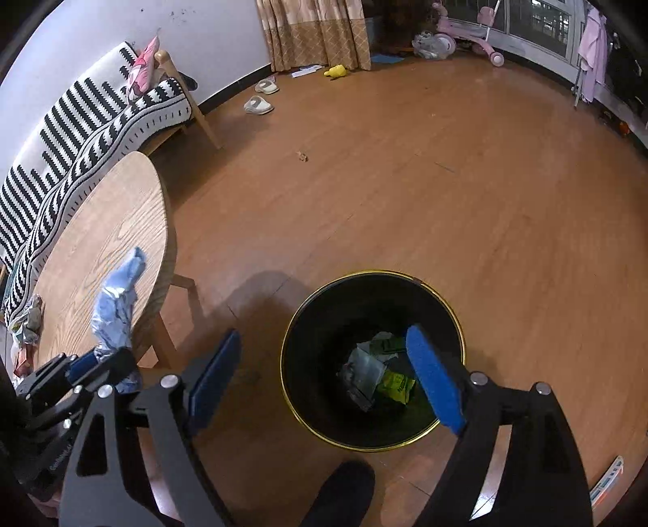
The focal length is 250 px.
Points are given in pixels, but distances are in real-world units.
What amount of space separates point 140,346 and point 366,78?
65.99 inches

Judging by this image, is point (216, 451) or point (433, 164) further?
point (433, 164)

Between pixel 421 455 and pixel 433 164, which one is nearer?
pixel 421 455

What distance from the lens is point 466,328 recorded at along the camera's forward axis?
20.07 inches

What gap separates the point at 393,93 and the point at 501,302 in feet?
3.786

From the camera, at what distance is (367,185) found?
0.767 meters

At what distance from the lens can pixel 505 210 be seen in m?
0.624

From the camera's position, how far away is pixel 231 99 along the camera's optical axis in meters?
1.495

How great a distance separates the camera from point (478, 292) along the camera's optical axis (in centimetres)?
54.1

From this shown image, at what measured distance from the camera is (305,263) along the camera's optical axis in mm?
679

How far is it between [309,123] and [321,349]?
3.321ft

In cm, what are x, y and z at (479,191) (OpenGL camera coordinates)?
(50.3, 24.6, -67.5)

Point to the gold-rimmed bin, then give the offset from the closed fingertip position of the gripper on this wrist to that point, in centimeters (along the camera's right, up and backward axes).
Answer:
(308, 307), offset (-2.6, -2.3, -22.4)

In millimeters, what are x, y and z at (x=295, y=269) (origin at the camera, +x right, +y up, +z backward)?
(-81, -9, -676)

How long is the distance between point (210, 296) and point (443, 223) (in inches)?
28.44

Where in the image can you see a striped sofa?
(101,118)

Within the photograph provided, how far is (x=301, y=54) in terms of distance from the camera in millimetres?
1390

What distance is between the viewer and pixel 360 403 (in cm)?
44.5

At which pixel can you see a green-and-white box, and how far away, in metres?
[385, 346], 0.496 metres

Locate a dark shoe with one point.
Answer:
[344, 485]

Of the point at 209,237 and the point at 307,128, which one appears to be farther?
the point at 307,128
